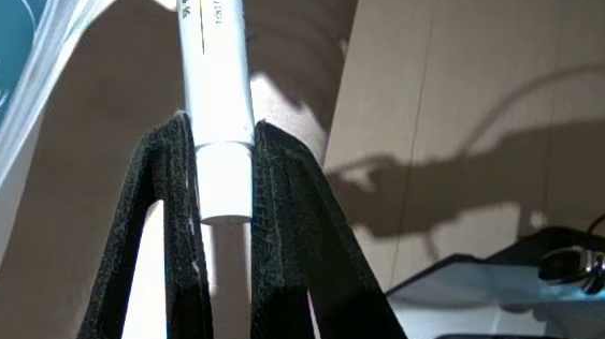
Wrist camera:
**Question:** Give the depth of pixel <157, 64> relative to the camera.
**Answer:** 0.298 m

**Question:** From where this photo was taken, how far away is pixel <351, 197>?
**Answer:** 1.103 m

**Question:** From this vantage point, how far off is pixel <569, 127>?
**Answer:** 1.198 m

